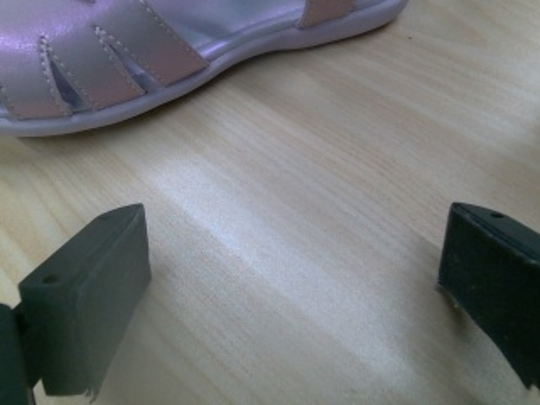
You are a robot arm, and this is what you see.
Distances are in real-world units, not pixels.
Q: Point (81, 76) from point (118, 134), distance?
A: 0.9 inches
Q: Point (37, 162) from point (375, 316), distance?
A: 4.5 inches
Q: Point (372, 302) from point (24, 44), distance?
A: 4.6 inches
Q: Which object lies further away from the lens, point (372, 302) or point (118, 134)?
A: point (118, 134)
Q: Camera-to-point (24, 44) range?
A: 3.9 inches
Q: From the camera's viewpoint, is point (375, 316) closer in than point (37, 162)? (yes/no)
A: yes
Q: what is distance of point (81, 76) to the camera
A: 4.2 inches
